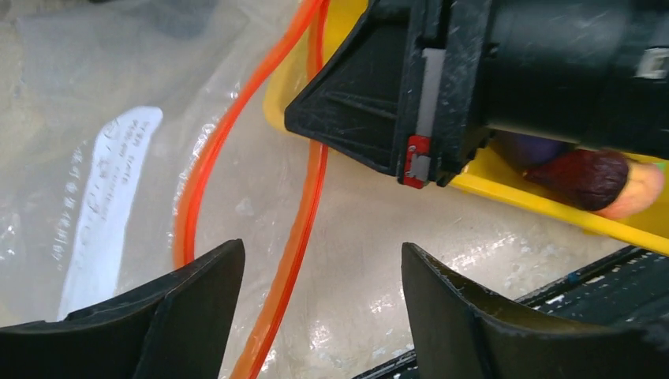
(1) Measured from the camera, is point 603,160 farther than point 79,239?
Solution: nope
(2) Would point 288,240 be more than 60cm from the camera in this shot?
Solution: nope
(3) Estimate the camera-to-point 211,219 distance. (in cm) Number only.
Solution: 30.8
